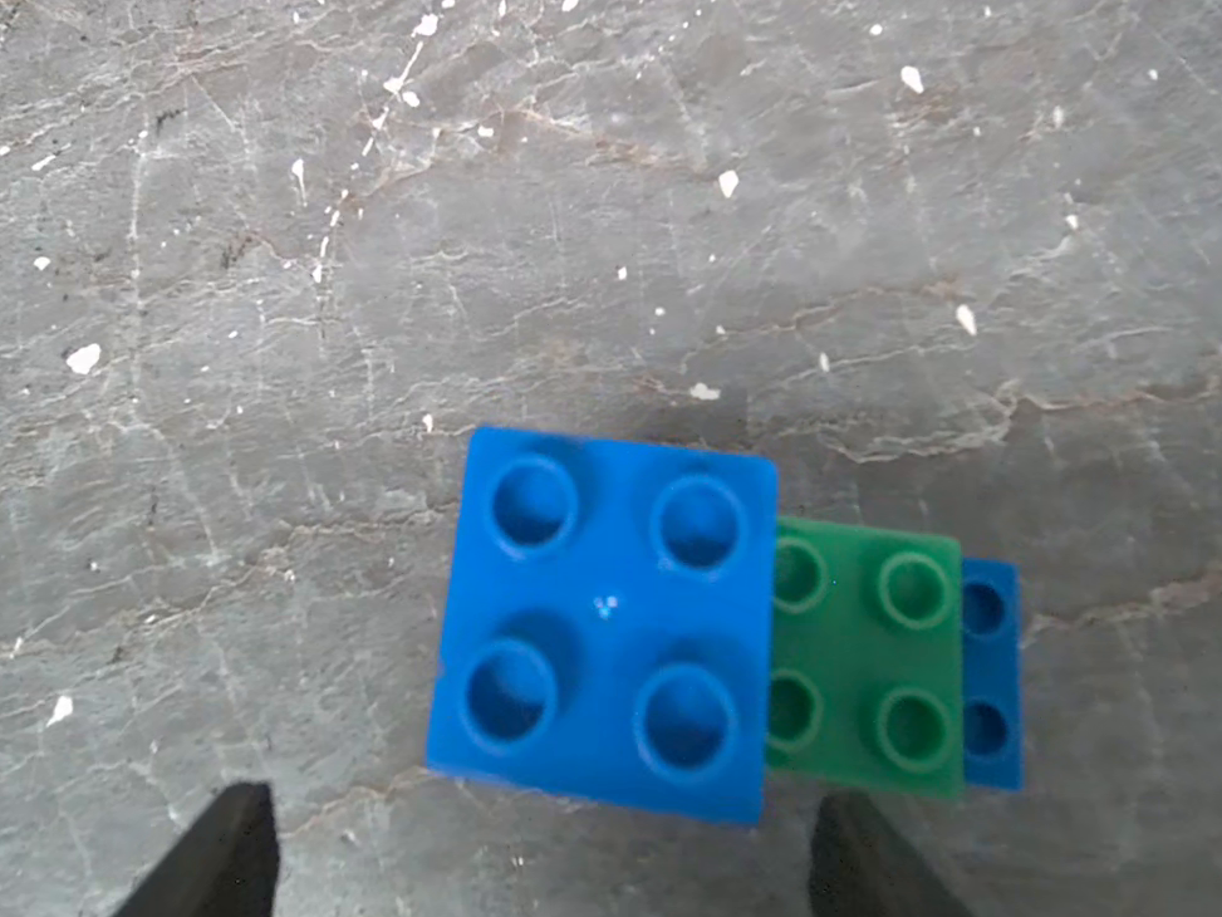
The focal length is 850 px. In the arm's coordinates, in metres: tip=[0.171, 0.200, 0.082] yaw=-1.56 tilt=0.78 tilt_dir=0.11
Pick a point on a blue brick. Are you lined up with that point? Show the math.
Blue brick: at (607, 622)
Where the gripper would land if lowered straight down: (592, 746)
Error right in the picture: about 0.006 m
Error up in the picture: about 0.020 m
Picture right, in the arm's axes = (cos(yaw), sin(yaw)) = (cos(-1.56), sin(-1.56)) = (0.011, -1.000)
Picture up, in the arm's axes = (-sin(yaw), cos(yaw)) = (1.000, 0.011)
Move = error right * picture right + error up * picture up = 0.006 * (0.011, -1.000) + 0.020 * (1.000, 0.011) = (0.020, -0.006) m
Target = tip + move = (0.171, 0.200) + (0.020, -0.006) = (0.191, 0.194) m
Distance to move = sqrt(0.020^2 + (-0.006)^2) = 0.021 m
Lined up (within 0.02 m)? 0.021 >= 0.02, so no
